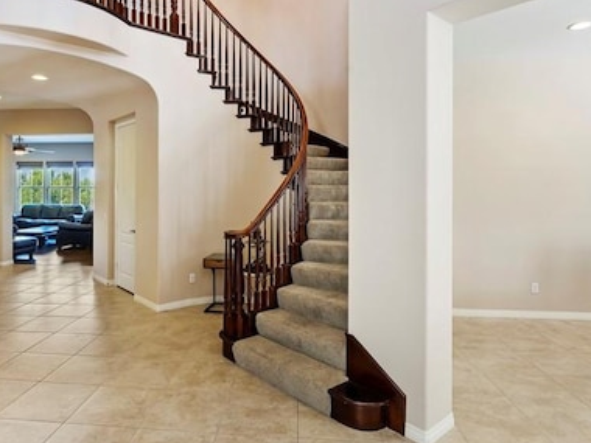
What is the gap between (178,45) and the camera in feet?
15.9

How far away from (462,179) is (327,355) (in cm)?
290

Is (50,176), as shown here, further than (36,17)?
Yes

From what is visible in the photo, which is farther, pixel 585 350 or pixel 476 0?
pixel 585 350

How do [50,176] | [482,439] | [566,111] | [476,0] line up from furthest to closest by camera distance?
[50,176] > [566,111] > [482,439] > [476,0]

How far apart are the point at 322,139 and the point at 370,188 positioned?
10.8 ft

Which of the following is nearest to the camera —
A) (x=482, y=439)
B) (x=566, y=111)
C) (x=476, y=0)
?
(x=476, y=0)

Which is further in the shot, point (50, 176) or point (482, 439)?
point (50, 176)

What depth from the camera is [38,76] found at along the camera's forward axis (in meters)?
4.70

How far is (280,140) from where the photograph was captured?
5.57m

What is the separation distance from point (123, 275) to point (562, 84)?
6.01 m

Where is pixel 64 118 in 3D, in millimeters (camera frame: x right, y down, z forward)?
(-4403, -1957, 7323)

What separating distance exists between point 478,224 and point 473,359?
1.73 m

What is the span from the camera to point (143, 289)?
517 cm

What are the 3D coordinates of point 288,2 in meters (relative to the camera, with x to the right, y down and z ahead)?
(-0.13, -3.52, 6.38)

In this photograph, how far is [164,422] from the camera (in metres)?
2.57

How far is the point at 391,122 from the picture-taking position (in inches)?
99.0

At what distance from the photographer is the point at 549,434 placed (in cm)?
270

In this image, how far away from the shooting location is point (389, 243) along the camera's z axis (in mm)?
2591

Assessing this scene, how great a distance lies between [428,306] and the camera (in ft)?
8.01

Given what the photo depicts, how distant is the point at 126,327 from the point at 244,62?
380 centimetres

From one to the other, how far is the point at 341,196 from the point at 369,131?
198 cm

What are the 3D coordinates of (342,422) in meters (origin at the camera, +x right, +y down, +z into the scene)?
(0.27, 1.21, 2.67)
